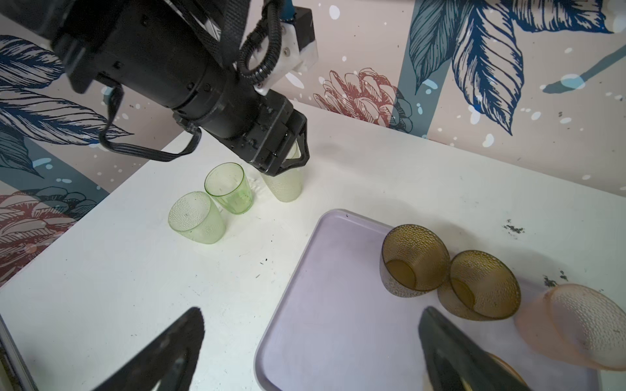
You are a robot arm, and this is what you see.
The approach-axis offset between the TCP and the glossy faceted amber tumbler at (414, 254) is 7.3 in.
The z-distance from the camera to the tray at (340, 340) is 12.1 in.
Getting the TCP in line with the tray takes 1.6 in right and 8.9 in down.
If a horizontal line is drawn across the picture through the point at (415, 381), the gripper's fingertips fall above it.
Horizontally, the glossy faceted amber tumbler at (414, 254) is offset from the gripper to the right.
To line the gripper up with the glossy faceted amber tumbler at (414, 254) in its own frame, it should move 6.0 in right and 5.2 in down.
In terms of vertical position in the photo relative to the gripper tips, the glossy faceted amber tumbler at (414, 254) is further up.
